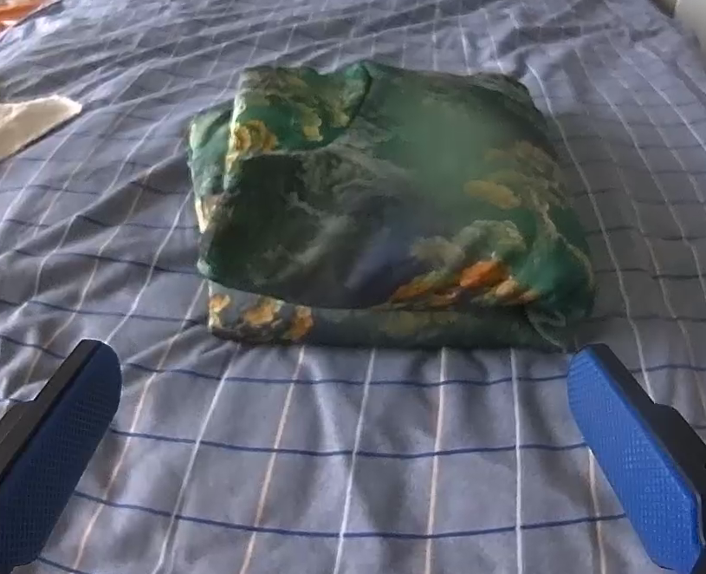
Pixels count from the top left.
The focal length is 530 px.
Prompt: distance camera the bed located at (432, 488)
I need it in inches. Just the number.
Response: 11.5

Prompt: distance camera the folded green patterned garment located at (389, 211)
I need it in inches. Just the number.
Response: 11.9

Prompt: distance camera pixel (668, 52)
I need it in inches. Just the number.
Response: 30.5

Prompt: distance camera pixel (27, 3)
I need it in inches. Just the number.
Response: 54.9

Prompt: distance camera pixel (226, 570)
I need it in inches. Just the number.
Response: 10.2

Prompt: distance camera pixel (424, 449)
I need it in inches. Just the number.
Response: 12.2

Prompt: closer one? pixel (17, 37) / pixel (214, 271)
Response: pixel (214, 271)

